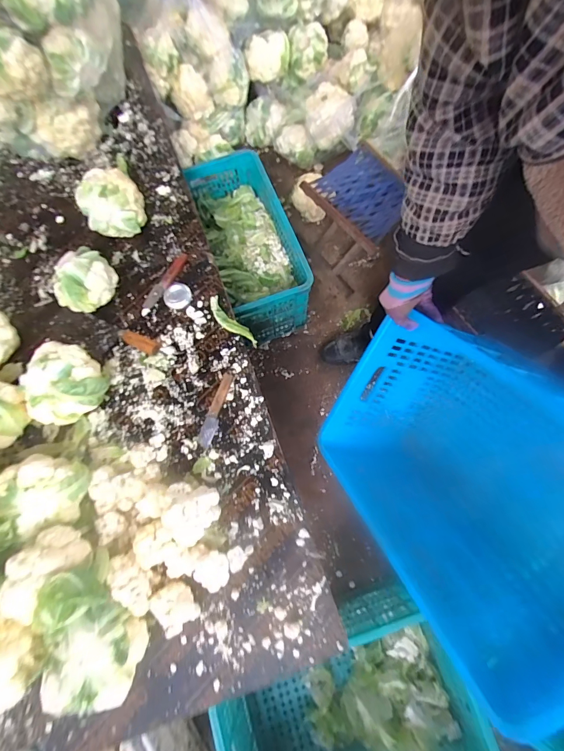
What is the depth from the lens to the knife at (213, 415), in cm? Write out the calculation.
Edge pixels: (232, 373), (201, 447)
Real size parallel to the image plane ≈ 17.3 cm
Size in the image = √((232 - 201)² + (447 - 373)²) = 80 px
Focal length ≈ 360 px
Distance = focal length · real size / size in the image = 360 · 17.3 / 80 = 77.8 cm
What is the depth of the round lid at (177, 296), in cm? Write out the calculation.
Edge pixels: (163, 297), (192, 297)
Real size parallel to the image plane ≈ 7.1 cm
Size in the image = 192 - 163 = 29 px
Distance = focal length · real size / size in the image = 360 · 7.1 / 29 = 88.1 cm
